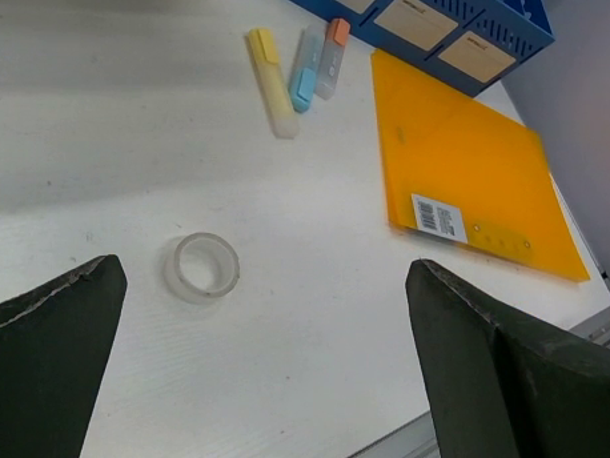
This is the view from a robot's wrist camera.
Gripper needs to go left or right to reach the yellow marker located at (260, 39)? left
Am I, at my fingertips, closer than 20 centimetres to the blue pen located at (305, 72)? no
